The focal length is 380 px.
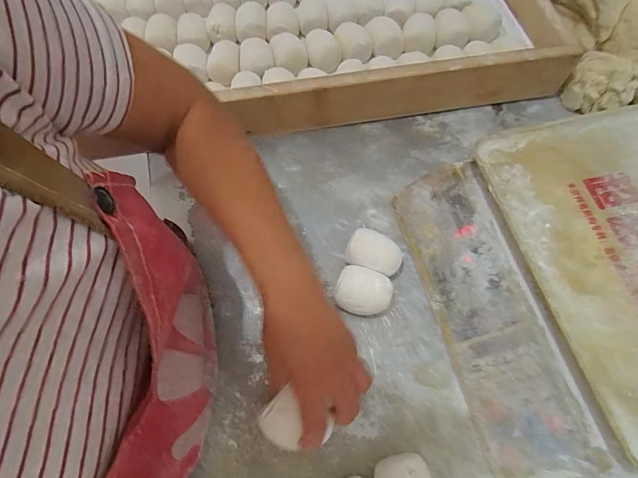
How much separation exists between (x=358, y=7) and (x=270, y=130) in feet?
0.874

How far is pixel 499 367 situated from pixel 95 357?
352 millimetres

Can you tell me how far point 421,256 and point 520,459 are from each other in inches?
8.61

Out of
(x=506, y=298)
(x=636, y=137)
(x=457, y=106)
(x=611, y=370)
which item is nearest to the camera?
(x=611, y=370)

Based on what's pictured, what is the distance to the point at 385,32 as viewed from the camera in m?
0.577

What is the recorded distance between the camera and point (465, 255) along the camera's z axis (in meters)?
0.415

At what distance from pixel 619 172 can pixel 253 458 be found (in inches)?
18.99

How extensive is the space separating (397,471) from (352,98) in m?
0.429

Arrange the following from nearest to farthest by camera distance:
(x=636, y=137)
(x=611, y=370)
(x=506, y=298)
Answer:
(x=611, y=370), (x=506, y=298), (x=636, y=137)

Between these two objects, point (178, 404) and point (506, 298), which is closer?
point (178, 404)

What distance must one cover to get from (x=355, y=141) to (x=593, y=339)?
0.366 meters

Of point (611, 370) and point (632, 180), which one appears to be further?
point (632, 180)

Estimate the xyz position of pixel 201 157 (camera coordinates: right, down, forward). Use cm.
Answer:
(-10.3, -7.2, 33.4)

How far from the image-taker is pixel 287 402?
0.339 m

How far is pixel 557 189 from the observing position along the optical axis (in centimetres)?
39.4

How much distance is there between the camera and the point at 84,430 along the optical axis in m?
0.233

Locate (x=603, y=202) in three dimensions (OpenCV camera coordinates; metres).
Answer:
(0.293, -0.038, 0.389)

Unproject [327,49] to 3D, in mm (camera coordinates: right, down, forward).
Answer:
(13, -280, 558)

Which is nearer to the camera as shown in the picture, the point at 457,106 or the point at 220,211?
the point at 220,211

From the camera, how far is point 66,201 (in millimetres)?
230

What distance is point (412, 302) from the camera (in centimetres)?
44.3

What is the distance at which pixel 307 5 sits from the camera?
0.621 meters

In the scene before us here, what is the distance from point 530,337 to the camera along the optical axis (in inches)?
14.16
